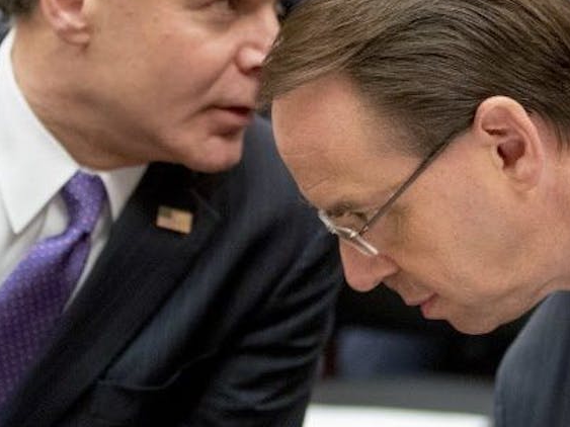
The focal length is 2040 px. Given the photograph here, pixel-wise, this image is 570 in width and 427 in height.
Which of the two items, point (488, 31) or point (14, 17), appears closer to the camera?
point (488, 31)

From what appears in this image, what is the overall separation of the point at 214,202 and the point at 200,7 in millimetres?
237

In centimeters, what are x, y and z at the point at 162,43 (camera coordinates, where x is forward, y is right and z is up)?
(237, -14, 20)

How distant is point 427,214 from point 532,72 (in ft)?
0.56

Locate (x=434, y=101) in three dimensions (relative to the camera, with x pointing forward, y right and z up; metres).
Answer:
(1.94, 0.14, 0.11)

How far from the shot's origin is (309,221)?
2457 millimetres

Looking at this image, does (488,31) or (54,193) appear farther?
(54,193)

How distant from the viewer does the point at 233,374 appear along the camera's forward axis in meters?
2.41

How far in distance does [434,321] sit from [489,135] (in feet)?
4.92

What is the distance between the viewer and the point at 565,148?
6.57 feet

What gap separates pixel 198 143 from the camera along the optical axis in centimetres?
237

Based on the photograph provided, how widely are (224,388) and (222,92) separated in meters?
0.35

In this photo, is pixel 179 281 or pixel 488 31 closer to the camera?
pixel 488 31

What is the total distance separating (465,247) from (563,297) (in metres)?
0.25

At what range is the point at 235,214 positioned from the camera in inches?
95.5

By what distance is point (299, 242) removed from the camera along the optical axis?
245 centimetres

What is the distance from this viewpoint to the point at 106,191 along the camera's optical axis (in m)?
2.45

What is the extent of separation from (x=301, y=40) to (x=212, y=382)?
573 mm

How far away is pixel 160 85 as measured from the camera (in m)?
2.36

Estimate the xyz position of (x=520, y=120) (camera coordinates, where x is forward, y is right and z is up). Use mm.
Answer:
(1952, 227, 89)

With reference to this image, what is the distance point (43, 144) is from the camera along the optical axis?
2445 mm
